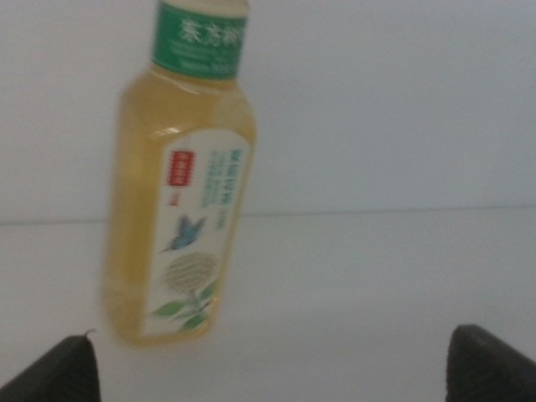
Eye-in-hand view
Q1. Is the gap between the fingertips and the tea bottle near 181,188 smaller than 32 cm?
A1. Yes.

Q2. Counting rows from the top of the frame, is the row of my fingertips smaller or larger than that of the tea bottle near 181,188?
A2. Larger.

